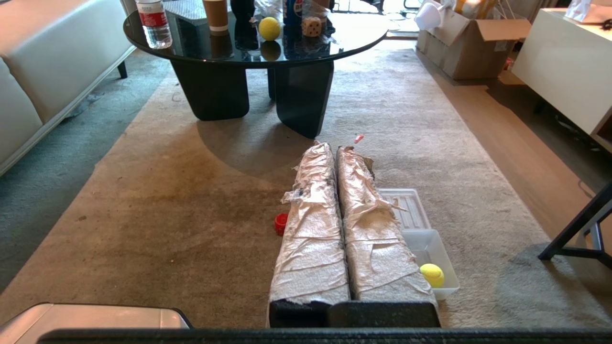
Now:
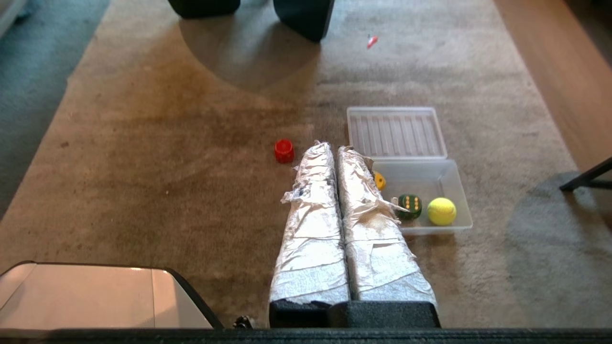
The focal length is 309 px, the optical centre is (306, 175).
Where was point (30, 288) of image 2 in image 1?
[43, 327]
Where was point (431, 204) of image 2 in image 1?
[420, 270]
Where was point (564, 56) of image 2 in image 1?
[520, 150]
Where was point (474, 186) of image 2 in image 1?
[459, 255]
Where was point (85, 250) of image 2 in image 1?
hidden
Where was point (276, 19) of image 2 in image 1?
[278, 121]
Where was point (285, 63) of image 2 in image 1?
[285, 154]
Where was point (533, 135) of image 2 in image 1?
[506, 212]
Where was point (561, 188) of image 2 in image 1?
[539, 257]
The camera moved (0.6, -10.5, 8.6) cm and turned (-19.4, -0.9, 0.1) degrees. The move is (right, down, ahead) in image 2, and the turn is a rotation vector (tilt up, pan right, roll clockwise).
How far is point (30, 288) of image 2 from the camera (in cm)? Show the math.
Match in image 1: (43, 327)
Lens distortion: small
Without the rotation = (43, 327) rotated by (19.4, 0.9, -0.1) degrees = (76, 211)
Shift in y = 211 - 288 = -77 px
Pixels from centre = 211 - 175 = 36 px
Depth = (focal length * move down - pixels from centre * move ahead) / shift = (309 * (-10.5) - 36 * 8.6) / (-77) = (-3244.5 - 309.6) / (-77) = -3554.1 / (-77) = 46.2 cm
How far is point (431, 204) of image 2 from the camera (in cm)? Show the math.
Match in image 1: (420, 270)
Lens distortion: small
Without the rotation = (420, 270) rotated by (19.4, 0.9, -0.1) degrees = (421, 163)
Shift in y = 163 - 204 = -41 px
Pixels from centre = 163 - 175 = -12 px
Depth = (focal length * move down - pixels from centre * move ahead) / shift = (309 * (-10.5) - (-12) * 8.6) / (-41) = (-3244.5 - (-103.2)) / (-41) = -3141.3 / (-41) = 76.6 cm
